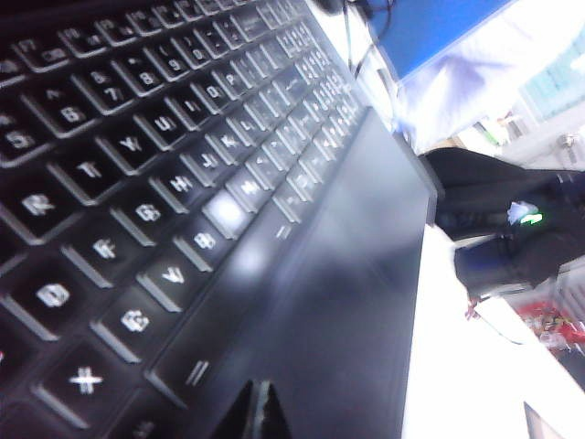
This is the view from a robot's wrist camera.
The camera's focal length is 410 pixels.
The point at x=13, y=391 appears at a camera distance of 8 cm.
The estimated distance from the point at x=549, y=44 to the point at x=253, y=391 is 110 cm.
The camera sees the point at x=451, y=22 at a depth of 60 cm.
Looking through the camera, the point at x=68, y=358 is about 9 cm away.
